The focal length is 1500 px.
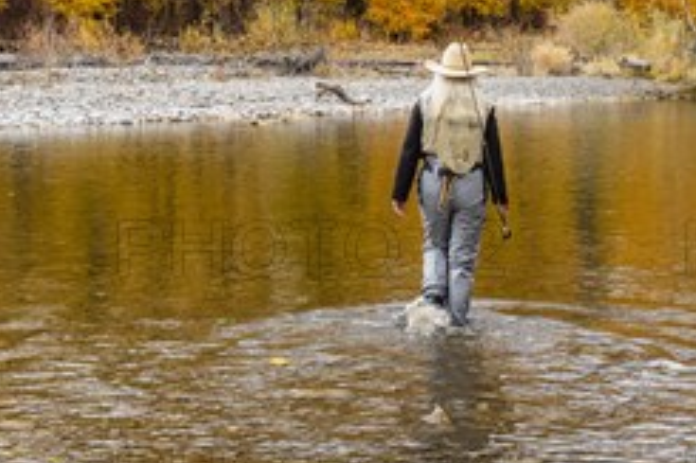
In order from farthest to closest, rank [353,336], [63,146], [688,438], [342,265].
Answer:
[63,146], [342,265], [353,336], [688,438]

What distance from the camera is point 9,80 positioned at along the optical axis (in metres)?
32.5

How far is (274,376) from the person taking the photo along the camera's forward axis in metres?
9.23

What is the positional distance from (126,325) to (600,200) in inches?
322

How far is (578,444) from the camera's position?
7.79 metres

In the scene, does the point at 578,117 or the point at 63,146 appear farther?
the point at 578,117

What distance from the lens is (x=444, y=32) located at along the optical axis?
4700 cm

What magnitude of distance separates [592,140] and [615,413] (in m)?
16.9

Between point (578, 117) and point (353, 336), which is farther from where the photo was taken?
point (578, 117)

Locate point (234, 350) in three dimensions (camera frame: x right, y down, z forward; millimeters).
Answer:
(-735, 769, 9907)

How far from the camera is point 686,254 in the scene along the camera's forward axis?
45.0 feet

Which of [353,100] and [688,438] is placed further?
[353,100]

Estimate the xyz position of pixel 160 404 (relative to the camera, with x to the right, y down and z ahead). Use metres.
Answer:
(-1.05, 0.97, 8.61)

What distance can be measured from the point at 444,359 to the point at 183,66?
2758 cm

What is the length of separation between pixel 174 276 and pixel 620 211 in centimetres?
594

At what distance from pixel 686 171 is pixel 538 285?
887 centimetres

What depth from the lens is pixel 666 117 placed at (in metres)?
30.1

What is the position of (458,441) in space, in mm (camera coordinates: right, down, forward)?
(573, 1076, 7853)

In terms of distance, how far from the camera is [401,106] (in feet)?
104

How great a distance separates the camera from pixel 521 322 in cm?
1076

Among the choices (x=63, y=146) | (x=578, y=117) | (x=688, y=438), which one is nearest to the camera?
(x=688, y=438)

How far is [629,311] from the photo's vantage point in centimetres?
1114

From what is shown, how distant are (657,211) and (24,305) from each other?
782 cm
